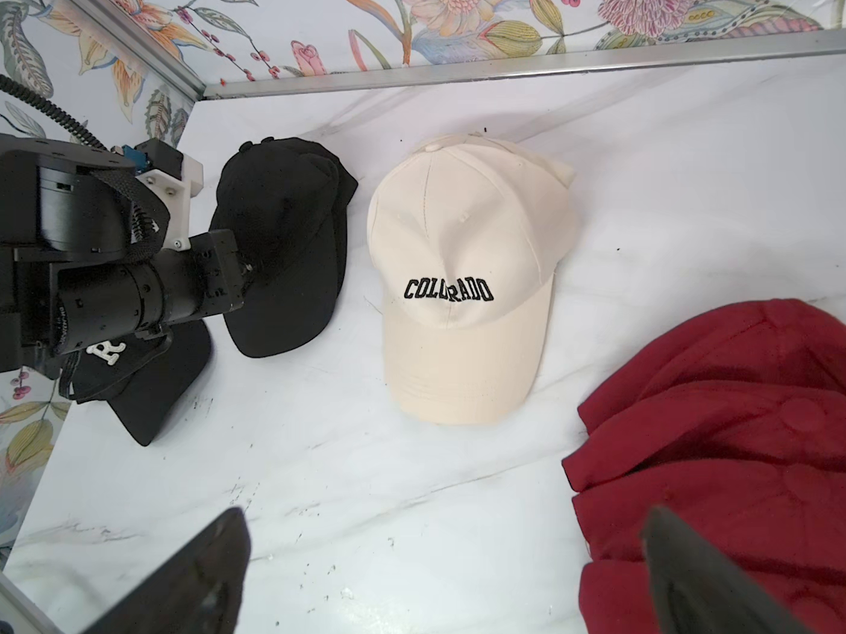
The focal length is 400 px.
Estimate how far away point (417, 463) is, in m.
0.38
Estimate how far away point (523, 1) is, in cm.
43.5
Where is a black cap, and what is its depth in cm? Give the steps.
Position in the image: (287, 188)
Edge pixels: (262, 356), (293, 138)
Span in pixels = √((293 − 262)² + (356 − 138)²) = 220 px
Actual span ≈ 24.7 cm
Distance = focal length × actual span ÷ span in pixels = 400 × 24.7 ÷ 220 = 44.9 cm
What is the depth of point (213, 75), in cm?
69.3
